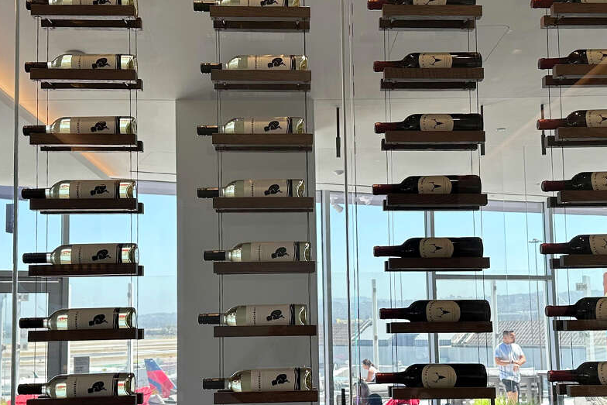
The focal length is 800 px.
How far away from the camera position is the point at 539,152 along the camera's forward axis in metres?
2.08

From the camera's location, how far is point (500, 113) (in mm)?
2070

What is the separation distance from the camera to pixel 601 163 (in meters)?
2.03

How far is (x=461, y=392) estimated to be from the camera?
185cm

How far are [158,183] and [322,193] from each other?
421 mm

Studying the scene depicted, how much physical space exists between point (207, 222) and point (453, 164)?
630 millimetres

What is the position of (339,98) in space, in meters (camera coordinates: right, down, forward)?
(0.09, -0.27, 2.05)

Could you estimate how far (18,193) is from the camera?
1.89 meters

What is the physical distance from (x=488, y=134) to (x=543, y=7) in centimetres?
35

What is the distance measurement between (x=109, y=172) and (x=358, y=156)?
616mm

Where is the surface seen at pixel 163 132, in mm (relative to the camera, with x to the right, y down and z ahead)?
(-354, -179, 1999)

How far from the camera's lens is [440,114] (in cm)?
195

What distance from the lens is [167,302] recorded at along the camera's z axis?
6.58 feet

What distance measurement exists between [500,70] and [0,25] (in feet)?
4.24

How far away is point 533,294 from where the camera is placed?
2124 millimetres

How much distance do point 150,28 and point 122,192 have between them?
1.57 ft

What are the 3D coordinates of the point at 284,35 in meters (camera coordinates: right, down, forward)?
(-0.05, -0.42, 2.02)

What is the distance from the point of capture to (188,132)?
200 cm
